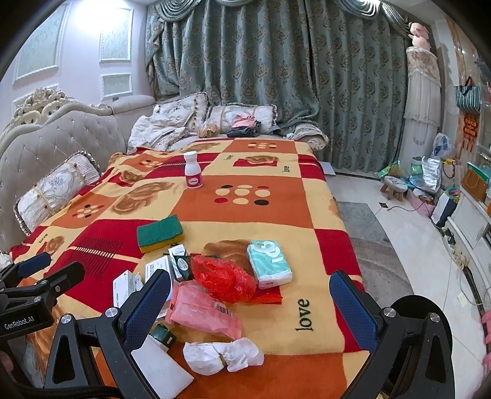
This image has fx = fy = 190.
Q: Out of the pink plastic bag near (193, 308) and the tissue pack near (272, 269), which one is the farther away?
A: tissue pack
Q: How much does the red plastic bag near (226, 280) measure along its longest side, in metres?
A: 0.081
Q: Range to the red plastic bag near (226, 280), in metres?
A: 0.212
